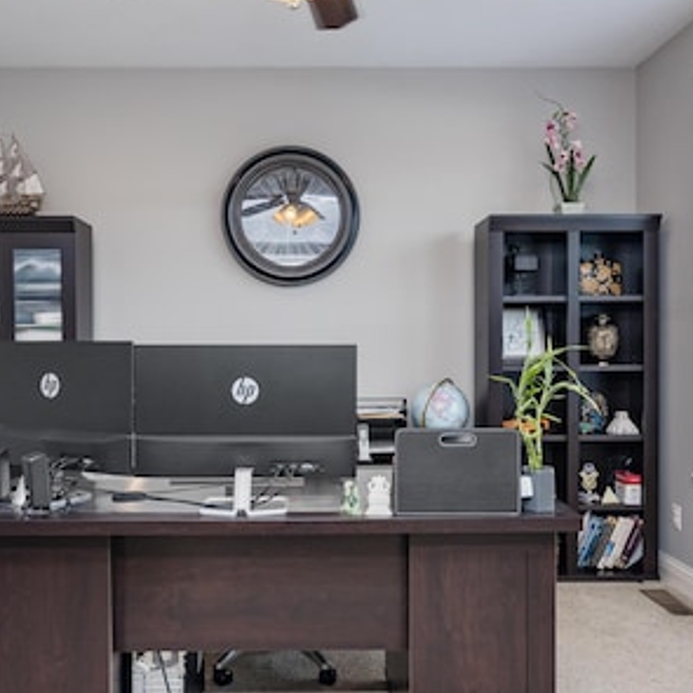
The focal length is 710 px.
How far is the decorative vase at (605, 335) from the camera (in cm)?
379.7
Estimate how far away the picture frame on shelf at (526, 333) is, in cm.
388.9
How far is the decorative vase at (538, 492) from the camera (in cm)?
195.4
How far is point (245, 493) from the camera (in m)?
1.97
